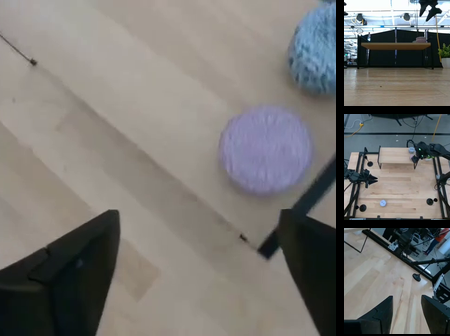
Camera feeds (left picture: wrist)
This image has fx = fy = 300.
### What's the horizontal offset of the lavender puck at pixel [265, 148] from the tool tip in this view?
Maybe 55 millimetres right.

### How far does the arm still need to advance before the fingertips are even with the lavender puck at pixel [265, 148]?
Around 101 millimetres to go.

